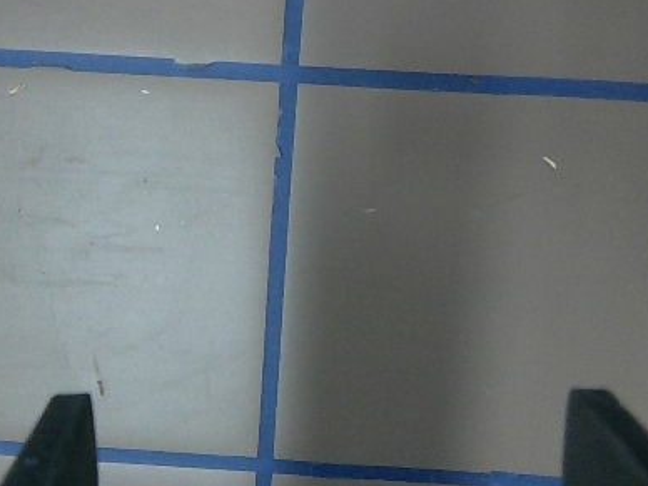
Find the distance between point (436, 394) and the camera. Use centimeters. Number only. 48
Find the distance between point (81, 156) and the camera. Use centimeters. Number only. 44
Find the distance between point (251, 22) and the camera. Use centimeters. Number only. 42
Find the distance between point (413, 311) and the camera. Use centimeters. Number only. 46
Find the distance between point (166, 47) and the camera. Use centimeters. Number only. 42
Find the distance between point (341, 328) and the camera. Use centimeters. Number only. 46
